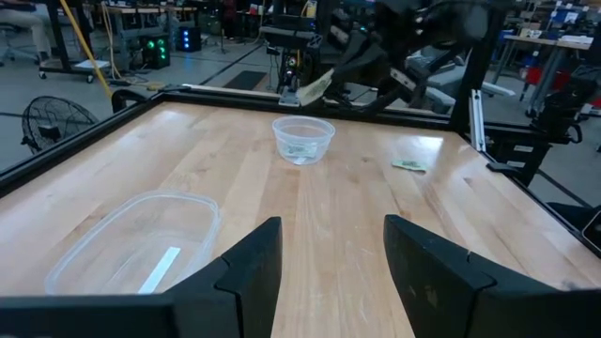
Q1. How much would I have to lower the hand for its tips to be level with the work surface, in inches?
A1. about 6.6 inches

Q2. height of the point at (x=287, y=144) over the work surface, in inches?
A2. about 1.3 inches

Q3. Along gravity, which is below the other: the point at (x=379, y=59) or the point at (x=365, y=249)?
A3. the point at (x=365, y=249)

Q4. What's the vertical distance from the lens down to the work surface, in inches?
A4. about 9.3 inches

